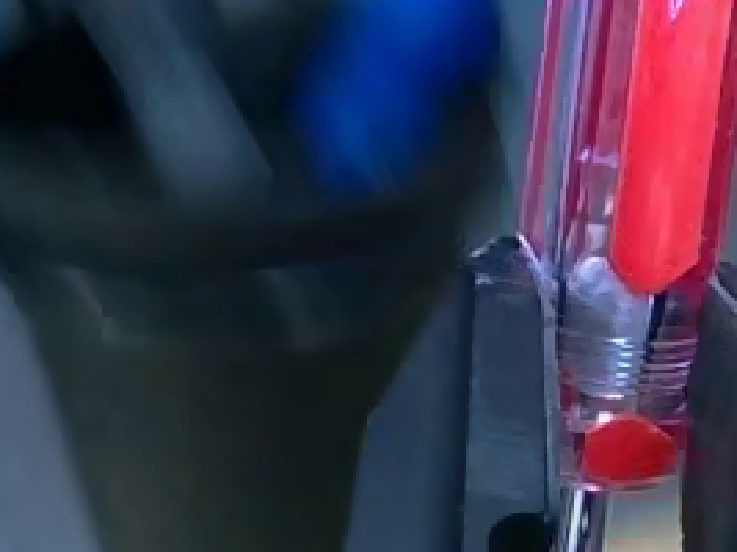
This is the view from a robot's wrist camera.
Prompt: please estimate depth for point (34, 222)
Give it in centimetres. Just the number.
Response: 14.7

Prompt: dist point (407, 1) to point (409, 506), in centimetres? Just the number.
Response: 10.5

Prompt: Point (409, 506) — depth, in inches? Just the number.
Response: 3.3

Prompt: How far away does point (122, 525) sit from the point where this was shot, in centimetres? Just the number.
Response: 18.7

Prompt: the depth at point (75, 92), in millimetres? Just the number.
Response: 186

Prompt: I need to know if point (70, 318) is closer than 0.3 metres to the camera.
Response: yes

